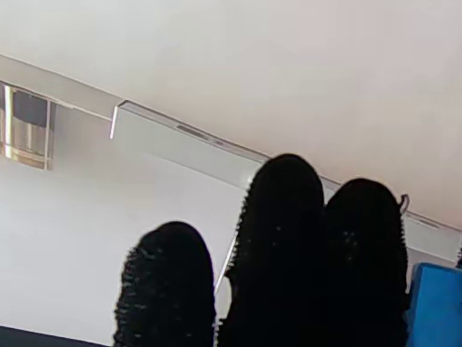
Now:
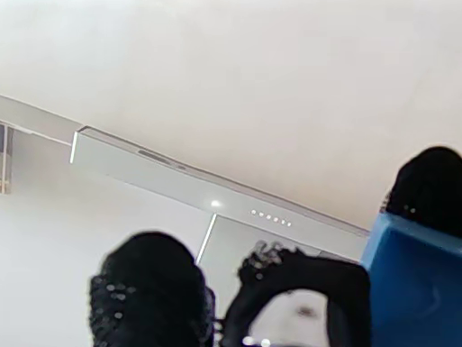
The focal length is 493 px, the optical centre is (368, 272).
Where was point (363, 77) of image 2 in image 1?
[405, 47]
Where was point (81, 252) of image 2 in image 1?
[120, 231]
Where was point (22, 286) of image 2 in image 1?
[62, 265]
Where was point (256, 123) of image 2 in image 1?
[294, 96]
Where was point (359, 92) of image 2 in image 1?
[401, 63]
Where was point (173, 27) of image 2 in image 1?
out of view
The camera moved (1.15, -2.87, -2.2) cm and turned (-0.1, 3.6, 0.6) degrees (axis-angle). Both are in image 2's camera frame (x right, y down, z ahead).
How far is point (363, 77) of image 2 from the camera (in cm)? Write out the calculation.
Same point in image 1: (405, 47)
Lens distortion: small
Without the rotation = (405, 47) rotated by (0.1, -3.6, -0.6) degrees = (372, 46)
Shift in y = 46 - 77 = -31 px
Pixels from centre = 46 - 272 = -226 px
Depth = (focal length * move down - pixels from centre * move ahead) / shift = (493 * (-2.87) - (-226) * (-2.2)) / (-31) = (-1414.91 - 497.2) / (-31) = -1912.11 / (-31) = 61.7 cm
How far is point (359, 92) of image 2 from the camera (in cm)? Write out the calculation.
Same point in image 1: (401, 63)
Lens distortion: small
Without the rotation = (401, 63) rotated by (0.1, -3.6, -0.6) degrees = (368, 62)
Shift in y = 62 - 92 = -30 px
Pixels from centre = 62 - 272 = -210 px
Depth = (focal length * move down - pixels from centre * move ahead) / shift = (493 * (-2.87) - (-210) * (-2.2)) / (-30) = (-1414.91 - 462) / (-30) = -1876.91 / (-30) = 62.6 cm
